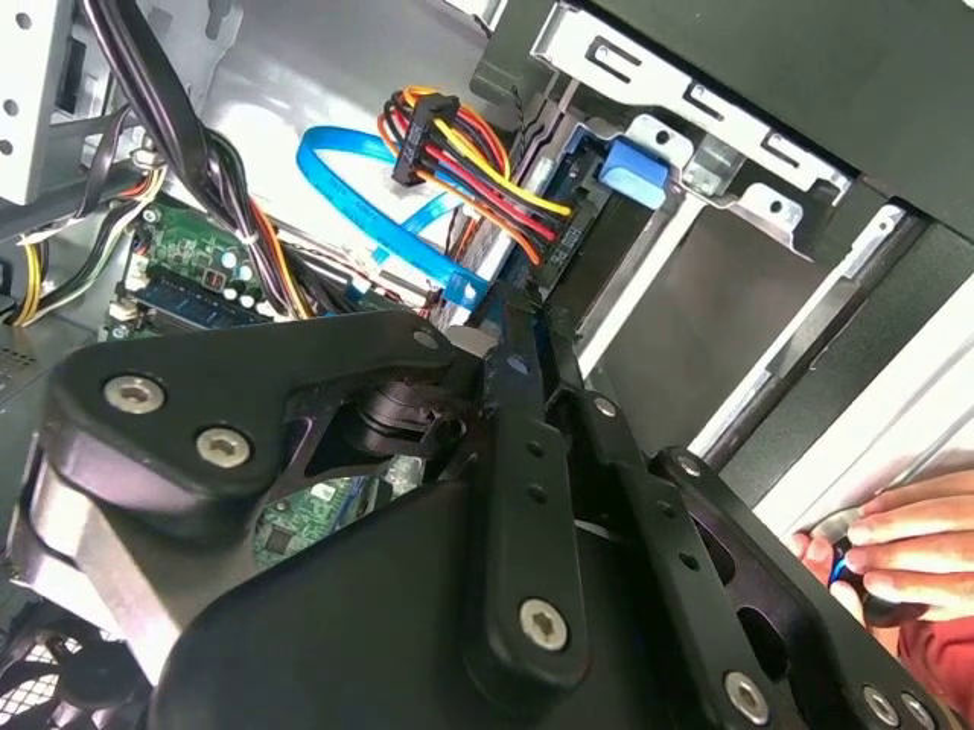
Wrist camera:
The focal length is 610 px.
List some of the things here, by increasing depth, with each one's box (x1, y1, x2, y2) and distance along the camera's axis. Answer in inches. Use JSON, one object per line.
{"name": "metal drive bracket", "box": [533, 3, 851, 199], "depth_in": 5.2}
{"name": "blue plastic latch", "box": [600, 140, 668, 210], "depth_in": 5.9}
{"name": "multicolored power cable", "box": [377, 87, 572, 265], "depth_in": 6.3}
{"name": "black cable bundle", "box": [82, 0, 295, 313], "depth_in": 8.4}
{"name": "green circuit board", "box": [143, 204, 260, 294], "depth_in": 12.2}
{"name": "black cable bundle", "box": [38, 201, 138, 310], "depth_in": 12.2}
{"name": "black computer fan", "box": [0, 602, 148, 730], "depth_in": 12.6}
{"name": "green circuit board", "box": [253, 478, 367, 569], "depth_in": 15.6}

